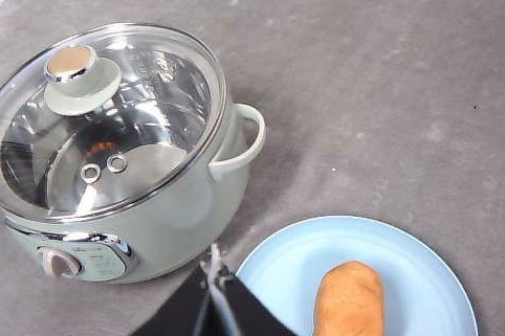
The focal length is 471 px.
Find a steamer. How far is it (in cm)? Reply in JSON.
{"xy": [183, 216], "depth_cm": 39.9}
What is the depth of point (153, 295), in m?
0.464
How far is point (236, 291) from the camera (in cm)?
11.0
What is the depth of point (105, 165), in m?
0.539
